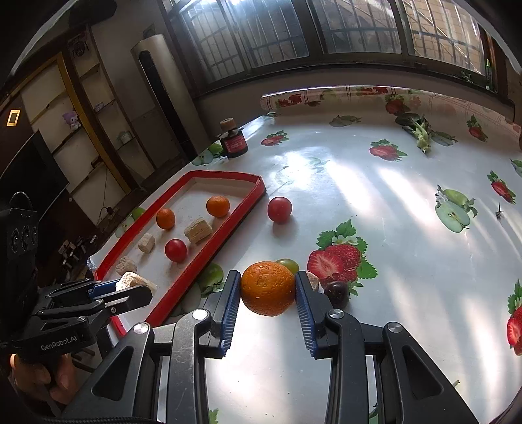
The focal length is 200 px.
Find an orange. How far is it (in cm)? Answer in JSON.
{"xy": [267, 283], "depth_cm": 11.0}
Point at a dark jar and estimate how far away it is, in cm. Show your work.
Position in the image: (232, 140)
Edge pixels: (220, 142), (242, 133)
Size in the image = √((242 − 220)² + (142 − 133)²) = 24 px
Physical size ≈ 5.4 cm
Depth = focal length × physical size ÷ size in the image = 200 × 5.4 ÷ 24 = 45.0 cm
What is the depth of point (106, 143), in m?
1.364
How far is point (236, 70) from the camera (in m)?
1.539
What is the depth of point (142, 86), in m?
1.367
